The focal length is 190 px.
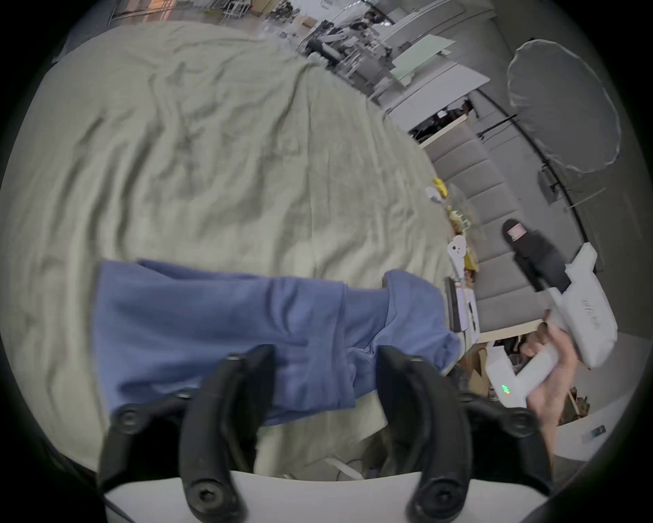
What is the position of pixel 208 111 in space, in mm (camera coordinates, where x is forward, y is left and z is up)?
(175, 158, 201)

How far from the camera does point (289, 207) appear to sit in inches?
8.56

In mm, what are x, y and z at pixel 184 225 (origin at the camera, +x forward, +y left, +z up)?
(138, 124, 32)

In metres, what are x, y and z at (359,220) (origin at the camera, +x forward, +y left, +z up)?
(0.299, -0.051, 0.067)

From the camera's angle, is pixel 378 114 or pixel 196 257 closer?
pixel 196 257

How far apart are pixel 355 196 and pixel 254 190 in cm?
17.9

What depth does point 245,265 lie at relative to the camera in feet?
0.547

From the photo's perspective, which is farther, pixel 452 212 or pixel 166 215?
pixel 452 212

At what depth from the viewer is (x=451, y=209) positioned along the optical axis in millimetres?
741

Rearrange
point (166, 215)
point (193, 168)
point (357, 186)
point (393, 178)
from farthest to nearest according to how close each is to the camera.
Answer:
point (393, 178) > point (357, 186) > point (193, 168) > point (166, 215)

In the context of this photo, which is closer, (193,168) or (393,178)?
(193,168)

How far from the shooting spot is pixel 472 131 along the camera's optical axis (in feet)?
2.399

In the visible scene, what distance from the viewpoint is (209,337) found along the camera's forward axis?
0.326 ft

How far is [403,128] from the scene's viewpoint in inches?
88.34

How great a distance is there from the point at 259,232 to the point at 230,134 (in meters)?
0.142

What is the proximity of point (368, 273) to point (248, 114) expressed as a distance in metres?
0.296

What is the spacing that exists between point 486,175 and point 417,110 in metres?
2.349

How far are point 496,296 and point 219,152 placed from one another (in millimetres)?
1003

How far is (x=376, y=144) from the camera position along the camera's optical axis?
0.478 meters

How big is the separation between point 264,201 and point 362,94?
0.916 meters

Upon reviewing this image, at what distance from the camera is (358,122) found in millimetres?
466

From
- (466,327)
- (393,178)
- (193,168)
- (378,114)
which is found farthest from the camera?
(378,114)

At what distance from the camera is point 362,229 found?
0.297 meters
